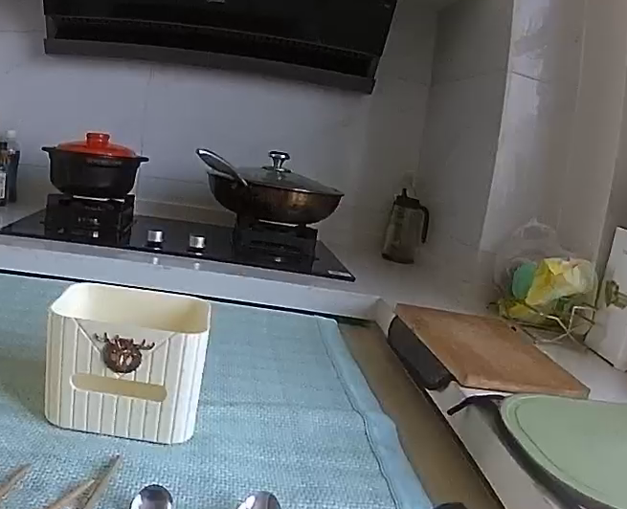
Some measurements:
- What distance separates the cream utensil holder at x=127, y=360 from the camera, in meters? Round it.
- 0.54 m.
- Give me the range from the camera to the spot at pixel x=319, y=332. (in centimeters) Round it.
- 104 cm.
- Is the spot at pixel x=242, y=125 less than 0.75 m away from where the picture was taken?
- Nope.
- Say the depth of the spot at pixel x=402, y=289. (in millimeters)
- 1248 mm.
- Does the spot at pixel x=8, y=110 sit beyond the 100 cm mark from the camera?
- Yep.
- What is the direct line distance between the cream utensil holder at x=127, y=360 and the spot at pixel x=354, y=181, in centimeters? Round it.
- 122 cm.
